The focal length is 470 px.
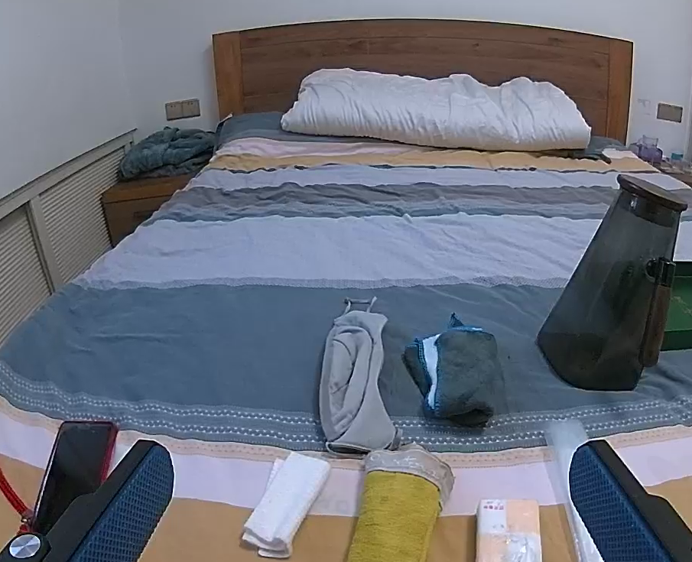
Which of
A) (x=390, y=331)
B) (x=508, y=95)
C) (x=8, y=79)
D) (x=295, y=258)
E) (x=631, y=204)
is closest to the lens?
(x=631, y=204)

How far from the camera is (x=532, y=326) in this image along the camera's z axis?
62.4 centimetres

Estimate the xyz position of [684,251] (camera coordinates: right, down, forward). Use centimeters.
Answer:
(74.2, -7.7, 84.7)

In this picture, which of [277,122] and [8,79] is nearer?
[8,79]

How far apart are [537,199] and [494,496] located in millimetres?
896

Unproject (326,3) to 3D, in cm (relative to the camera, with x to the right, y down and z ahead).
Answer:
(-8.8, -110.0, 164.3)

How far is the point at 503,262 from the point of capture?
0.808m

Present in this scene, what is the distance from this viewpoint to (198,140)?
1.739 meters

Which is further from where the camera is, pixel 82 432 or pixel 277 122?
pixel 277 122

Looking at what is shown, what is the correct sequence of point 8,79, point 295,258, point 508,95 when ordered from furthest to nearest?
1. point 508,95
2. point 8,79
3. point 295,258

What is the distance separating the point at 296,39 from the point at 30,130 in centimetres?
104.3

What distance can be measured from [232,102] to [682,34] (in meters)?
2.035

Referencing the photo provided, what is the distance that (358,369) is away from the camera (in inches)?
20.08

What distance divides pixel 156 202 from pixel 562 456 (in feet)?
5.290

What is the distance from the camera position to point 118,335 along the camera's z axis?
2.053 feet

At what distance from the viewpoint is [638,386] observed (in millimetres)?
487

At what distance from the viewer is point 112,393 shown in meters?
0.517

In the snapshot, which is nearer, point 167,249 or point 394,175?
point 167,249

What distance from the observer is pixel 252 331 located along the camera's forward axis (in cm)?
63.3

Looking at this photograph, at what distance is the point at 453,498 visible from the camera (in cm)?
38.5

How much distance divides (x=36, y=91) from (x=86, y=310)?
103.8cm

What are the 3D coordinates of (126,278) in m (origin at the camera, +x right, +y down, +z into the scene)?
(-0.392, -0.008, 0.782)

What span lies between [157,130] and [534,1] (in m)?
1.682
